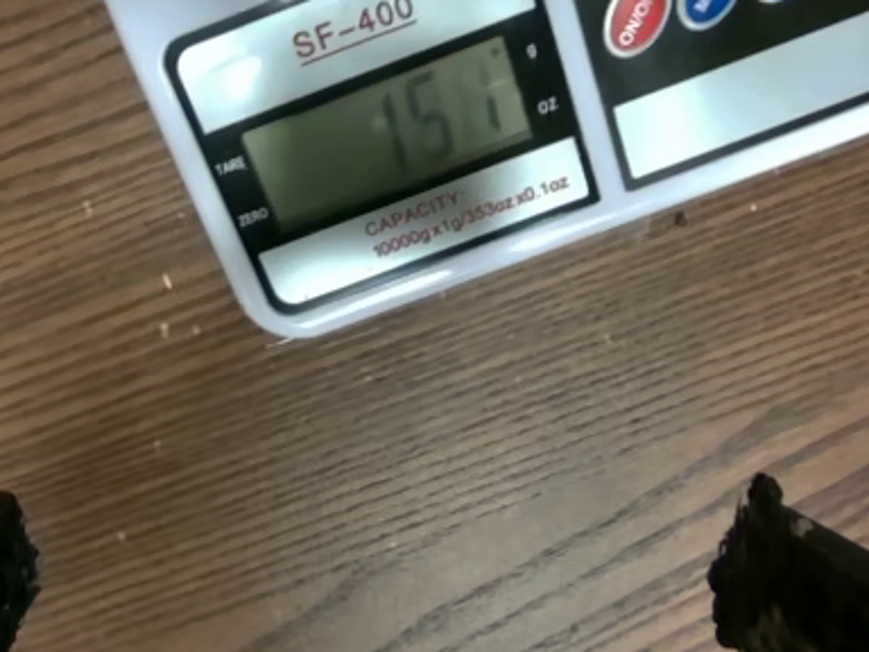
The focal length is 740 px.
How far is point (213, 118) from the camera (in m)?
0.135
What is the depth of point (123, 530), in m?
0.170
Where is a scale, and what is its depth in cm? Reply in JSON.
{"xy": [471, 57], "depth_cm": 13.5}
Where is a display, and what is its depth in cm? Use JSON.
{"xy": [356, 150], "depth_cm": 13.9}
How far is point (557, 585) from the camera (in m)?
0.177
